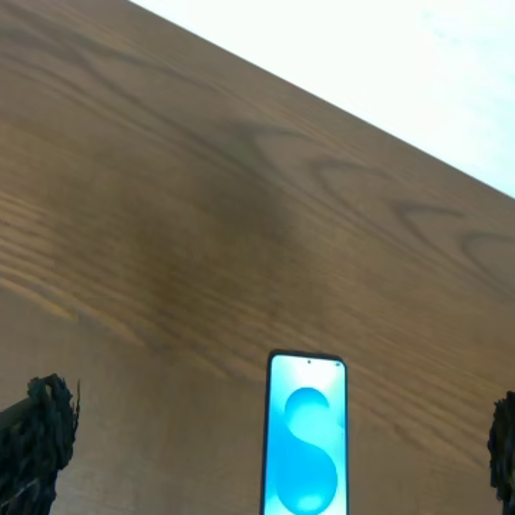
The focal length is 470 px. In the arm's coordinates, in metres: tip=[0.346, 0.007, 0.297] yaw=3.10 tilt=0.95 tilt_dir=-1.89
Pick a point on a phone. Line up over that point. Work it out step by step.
Phone: pixel (305, 431)
Going straight down, the gripper lands at: (136, 459)
Gap right in the picture ≈ 0.137 m
Gap up in the picture ≈ 0.025 m
Picture right, in the arm's axes = (cos(yaw), sin(yaw)) = (cos(3.10), sin(3.10)) = (-0.999, 0.042)
Picture up, in the arm's axes = (-sin(yaw), cos(yaw)) = (-0.042, -0.999)
Move = gap right × picture right + gap up × picture up = 0.137 × (-0.999, 0.042) + 0.025 × (-0.042, -0.999) = (-0.138, -0.019) m
Goal = tip + move = (0.346, 0.007) + (-0.138, -0.019) = (0.208, -0.012) m
Distance to move = √((-0.138)² + (-0.019)²) = 0.139 m
Already lined up (within 0.02 m)? 0.139 ≥ 0.02, so no
